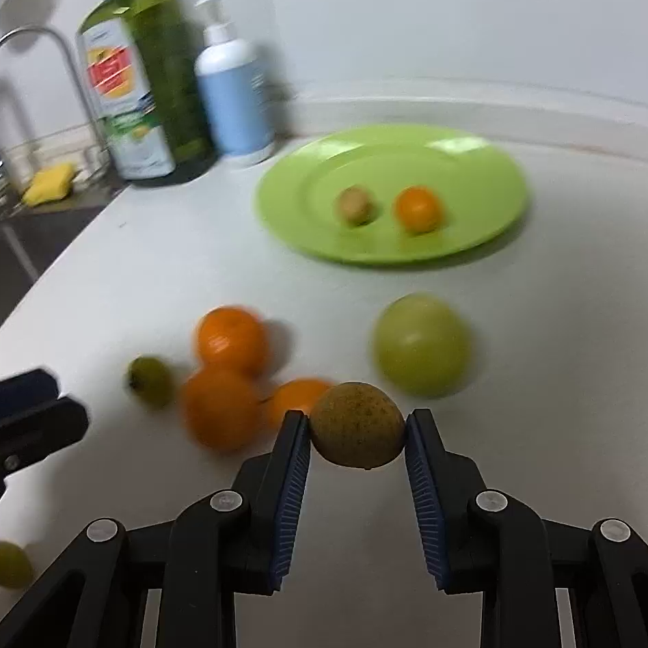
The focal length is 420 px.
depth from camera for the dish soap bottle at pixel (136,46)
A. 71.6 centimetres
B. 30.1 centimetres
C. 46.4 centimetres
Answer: B
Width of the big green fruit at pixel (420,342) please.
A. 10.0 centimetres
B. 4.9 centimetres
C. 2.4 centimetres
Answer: B
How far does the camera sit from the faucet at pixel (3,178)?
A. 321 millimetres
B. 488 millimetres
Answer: B
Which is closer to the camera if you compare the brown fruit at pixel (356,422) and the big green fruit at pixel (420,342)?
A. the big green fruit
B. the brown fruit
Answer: B
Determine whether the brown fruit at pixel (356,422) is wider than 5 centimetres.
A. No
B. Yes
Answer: A
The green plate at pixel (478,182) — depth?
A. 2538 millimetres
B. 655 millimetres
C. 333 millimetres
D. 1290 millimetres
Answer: C
